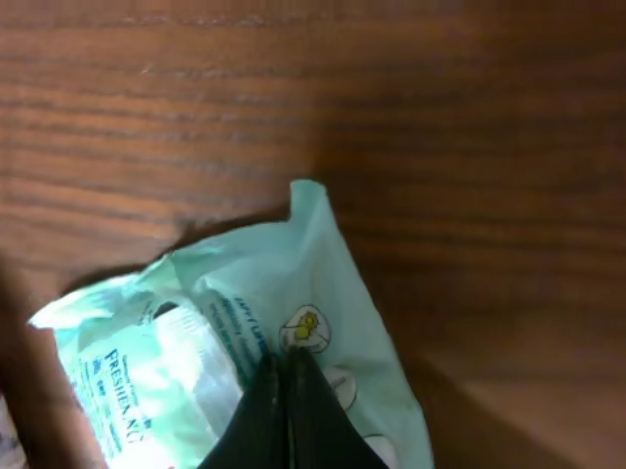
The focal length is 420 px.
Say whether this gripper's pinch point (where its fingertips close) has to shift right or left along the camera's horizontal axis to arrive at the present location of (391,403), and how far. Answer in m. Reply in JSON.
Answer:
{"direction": "right", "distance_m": 0.027}

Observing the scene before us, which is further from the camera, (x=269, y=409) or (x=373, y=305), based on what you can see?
(x=373, y=305)

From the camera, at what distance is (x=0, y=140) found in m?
0.104

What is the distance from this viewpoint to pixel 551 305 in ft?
0.347

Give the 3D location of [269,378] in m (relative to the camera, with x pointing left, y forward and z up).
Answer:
(0.008, 0.077, -0.026)

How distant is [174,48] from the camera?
98 mm

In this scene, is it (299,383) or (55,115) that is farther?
(55,115)

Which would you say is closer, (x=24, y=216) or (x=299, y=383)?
(x=299, y=383)

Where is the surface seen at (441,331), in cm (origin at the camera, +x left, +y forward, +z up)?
(-3.2, 10.8, -2.4)

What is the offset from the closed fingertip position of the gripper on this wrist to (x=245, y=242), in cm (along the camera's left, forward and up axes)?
(0.7, 0.1, 3.3)

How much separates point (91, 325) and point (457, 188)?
0.096 metres

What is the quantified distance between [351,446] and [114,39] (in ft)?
0.334

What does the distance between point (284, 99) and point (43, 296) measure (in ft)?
0.277

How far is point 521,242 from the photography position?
10.4 centimetres

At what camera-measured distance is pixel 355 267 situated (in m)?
0.100

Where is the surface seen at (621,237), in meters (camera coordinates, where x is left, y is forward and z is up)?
(-0.070, 0.103, -0.001)

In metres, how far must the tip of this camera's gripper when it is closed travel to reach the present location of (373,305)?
0.030

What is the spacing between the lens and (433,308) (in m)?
0.107

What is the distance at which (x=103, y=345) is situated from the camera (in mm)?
95

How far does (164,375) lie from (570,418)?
3.91 inches

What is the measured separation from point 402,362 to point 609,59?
0.271 feet

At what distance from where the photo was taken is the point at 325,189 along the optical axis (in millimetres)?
103

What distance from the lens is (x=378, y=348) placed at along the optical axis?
0.098m

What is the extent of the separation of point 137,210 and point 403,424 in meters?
0.084

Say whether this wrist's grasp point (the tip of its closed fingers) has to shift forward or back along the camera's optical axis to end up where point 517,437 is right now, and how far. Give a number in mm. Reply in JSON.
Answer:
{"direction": "forward", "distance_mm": 17}
